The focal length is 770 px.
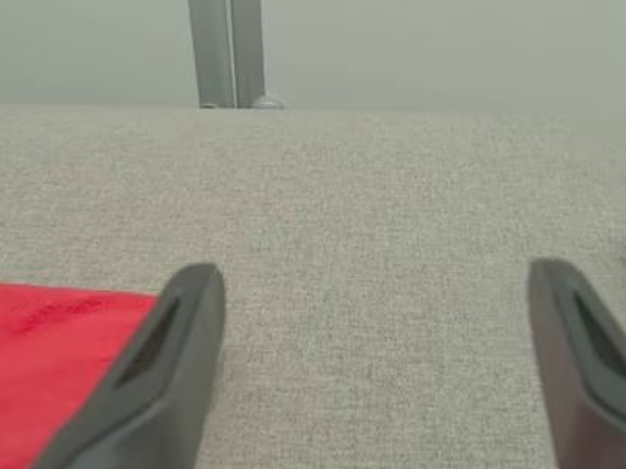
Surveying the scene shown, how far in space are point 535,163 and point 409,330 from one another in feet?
0.574

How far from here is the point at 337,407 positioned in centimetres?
27.2

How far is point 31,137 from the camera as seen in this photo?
0.461 meters

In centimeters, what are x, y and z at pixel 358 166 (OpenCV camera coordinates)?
(2.5, -3.8, 42.5)

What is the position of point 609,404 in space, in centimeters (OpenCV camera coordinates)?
(3.1, 1.8, 7.9)

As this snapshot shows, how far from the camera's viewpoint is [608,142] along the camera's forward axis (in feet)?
1.521

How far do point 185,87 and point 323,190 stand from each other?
1.563 ft

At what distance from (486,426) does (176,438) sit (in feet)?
0.657

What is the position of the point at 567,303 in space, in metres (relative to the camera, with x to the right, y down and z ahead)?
(0.032, 0.009, 0.094)

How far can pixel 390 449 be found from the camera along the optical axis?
257 mm

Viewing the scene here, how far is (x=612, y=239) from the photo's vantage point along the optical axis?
36.1 cm

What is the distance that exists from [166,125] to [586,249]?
0.262m

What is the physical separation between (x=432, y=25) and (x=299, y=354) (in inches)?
22.67

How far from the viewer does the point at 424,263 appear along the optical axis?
1.123ft

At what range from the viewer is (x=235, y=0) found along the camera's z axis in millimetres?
790

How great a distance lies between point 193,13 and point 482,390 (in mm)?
614

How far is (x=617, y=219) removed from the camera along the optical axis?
0.377 metres

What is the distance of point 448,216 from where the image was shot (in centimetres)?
37.5
